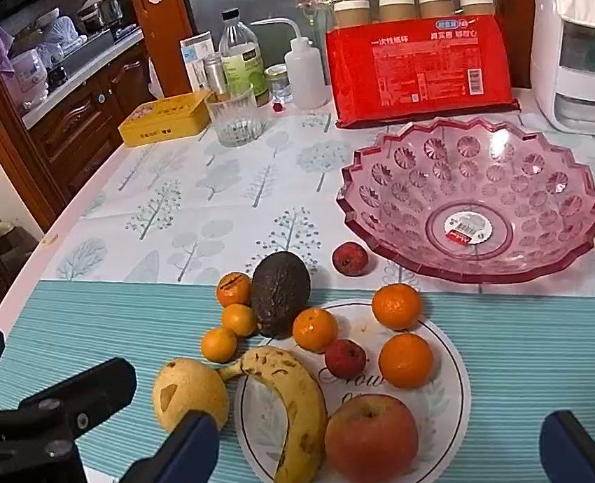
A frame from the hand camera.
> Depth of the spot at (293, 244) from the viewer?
Depth: 49.6 cm.
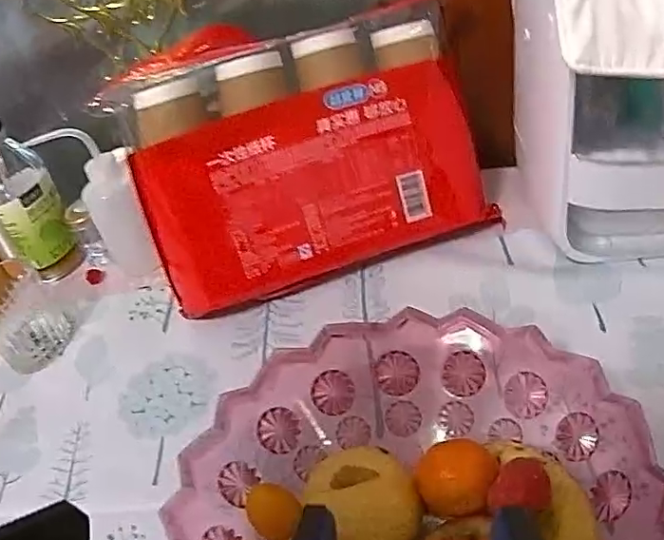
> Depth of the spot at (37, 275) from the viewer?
Depth: 58.6 cm.
